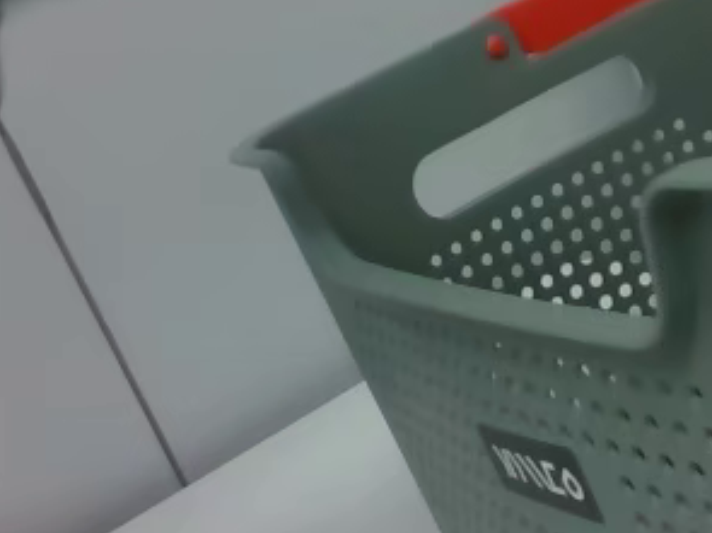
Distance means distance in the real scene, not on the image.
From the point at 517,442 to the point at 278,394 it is 18.3 in.
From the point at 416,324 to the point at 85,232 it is 16.3 in.
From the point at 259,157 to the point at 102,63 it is 13.2 in.
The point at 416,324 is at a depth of 16.2 in.
